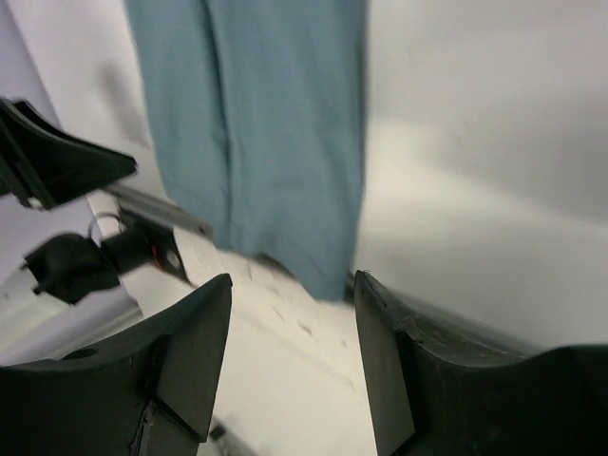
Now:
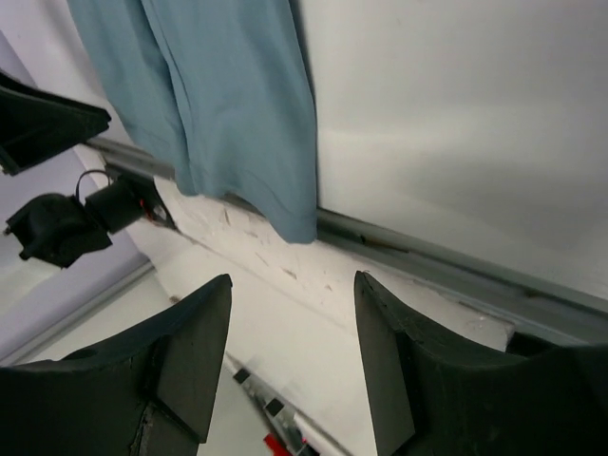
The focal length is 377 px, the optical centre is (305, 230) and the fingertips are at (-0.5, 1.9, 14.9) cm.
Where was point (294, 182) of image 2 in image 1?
[333, 251]
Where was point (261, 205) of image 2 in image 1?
[294, 267]
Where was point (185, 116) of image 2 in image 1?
[237, 185]
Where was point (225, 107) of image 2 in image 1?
[280, 185]
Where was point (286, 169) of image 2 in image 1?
[328, 240]
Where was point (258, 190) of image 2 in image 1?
[295, 254]
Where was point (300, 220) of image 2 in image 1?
[332, 282]
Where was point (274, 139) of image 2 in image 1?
[322, 215]
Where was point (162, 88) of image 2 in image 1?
[221, 161]
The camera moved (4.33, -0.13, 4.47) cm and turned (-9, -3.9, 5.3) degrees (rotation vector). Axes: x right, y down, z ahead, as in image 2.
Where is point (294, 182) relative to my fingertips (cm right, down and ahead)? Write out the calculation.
In image 1: (333, 251)
Lens distortion: small
With the camera's turn undone = (333, 251) rotated by (9, 3.9, -5.3) degrees = (358, 188)
Disparity in x = 358 - 294 = 64 px
Pixels from centre = 358 - 305 = 53 px
Depth = (focal length × move right - pixels from centre × move ahead) / disparity = (377 × 4.33 - 53 × 4.47) / 64 = (1632.41 - 236.91) / 64 = 1395.5 / 64 = 21.8 cm
Right of the camera = (x - centre x) × depth / focal length = (294 - 305) × 21.8 / 377 = -0.6 cm
Down from the camera = (y - centre y) × depth / focal length = (182 - 230) × 21.8 / 377 = -2.8 cm
Offset = (right, down, depth) - fingertips = (-0.6, -2.8, 21.8) - (-0.5, 1.9, 14.9) = (-0.1, -4.7, 6.9) cm
Between the fingers? no
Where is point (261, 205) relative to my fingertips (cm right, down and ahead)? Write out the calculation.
In image 1: (294, 267)
Lens distortion: small
With the camera's turn undone = (294, 267) rotated by (9, 3.9, -5.3) degrees = (320, 207)
Disparity in x = 320 - 261 = 59 px
Pixels from centre = 320 - 305 = 15 px
Depth = (focal length × move right - pixels from centre × move ahead) / disparity = (377 × 4.33 - 15 × 4.47) / 59 = (1632.41 - 67.05) / 59 = 1565.36 / 59 = 26.5 cm
Right of the camera = (x - centre x) × depth / focal length = (261 - 305) × 26.5 / 377 = -3.1 cm
Down from the camera = (y - centre y) × depth / focal length = (205 - 230) × 26.5 / 377 = -1.8 cm
Offset = (right, down, depth) - fingertips = (-3.1, -1.8, 26.5) - (-0.5, 1.9, 14.9) = (-2.6, -3.7, 11.6) cm
Between the fingers? no
